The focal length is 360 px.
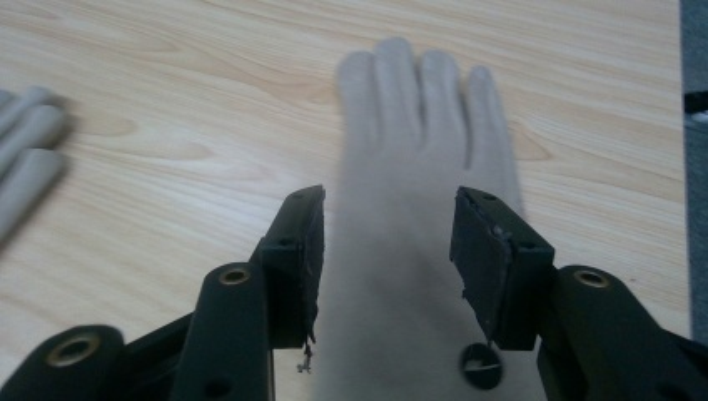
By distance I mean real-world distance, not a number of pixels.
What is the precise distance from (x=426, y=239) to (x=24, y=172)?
0.190 m

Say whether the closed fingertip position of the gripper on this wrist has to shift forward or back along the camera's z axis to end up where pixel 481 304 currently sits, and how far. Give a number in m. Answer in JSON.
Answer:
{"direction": "back", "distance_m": 0.027}

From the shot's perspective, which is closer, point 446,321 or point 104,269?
point 446,321

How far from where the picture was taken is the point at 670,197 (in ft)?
0.556

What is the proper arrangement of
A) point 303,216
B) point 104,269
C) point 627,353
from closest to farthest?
point 627,353 → point 303,216 → point 104,269

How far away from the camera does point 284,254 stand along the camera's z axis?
7.5cm

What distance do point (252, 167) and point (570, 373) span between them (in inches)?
6.16

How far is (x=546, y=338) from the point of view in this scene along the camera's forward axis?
71 mm

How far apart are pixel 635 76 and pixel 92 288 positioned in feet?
0.991

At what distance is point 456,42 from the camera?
22.5cm

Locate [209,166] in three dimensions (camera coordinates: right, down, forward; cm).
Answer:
(-7.3, -1.8, 18.4)

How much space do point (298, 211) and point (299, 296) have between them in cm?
2.2

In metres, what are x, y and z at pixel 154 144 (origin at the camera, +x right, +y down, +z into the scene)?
(-0.105, -0.030, 0.192)

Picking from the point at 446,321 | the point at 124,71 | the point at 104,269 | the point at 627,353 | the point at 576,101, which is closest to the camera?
the point at 627,353

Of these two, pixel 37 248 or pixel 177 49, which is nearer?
pixel 37 248

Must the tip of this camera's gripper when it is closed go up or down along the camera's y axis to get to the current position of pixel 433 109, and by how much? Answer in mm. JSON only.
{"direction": "up", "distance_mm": 53}

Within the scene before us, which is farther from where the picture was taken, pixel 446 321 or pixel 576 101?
pixel 576 101

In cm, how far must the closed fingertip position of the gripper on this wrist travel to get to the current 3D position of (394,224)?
3.6

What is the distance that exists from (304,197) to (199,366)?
54 mm

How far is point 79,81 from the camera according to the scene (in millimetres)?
217

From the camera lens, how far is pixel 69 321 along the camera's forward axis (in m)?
0.148

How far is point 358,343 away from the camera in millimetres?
130

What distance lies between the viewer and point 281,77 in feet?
0.701

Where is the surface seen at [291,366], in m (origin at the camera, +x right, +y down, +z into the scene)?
(-0.023, 0.063, 0.137)

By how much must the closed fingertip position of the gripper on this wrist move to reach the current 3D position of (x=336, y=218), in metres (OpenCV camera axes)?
(-0.016, -0.001, 0.041)

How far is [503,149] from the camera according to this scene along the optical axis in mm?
164

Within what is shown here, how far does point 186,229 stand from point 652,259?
0.678 feet
